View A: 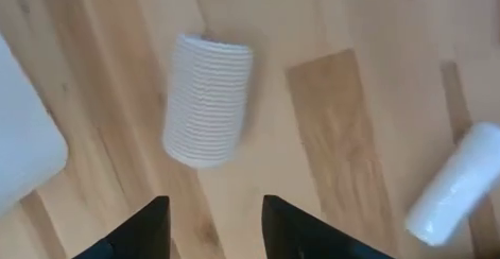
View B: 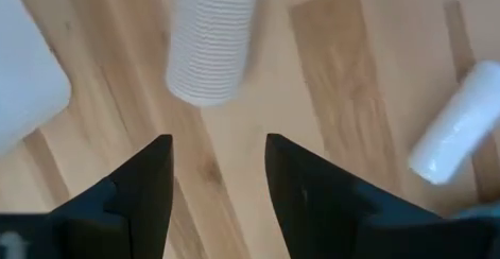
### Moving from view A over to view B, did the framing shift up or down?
down

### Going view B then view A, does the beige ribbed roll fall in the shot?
yes

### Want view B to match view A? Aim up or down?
up

